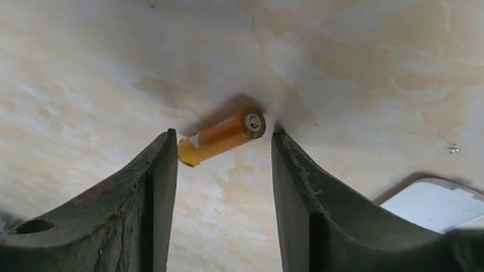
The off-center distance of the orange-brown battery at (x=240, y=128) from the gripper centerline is 0.2 inches to the right.
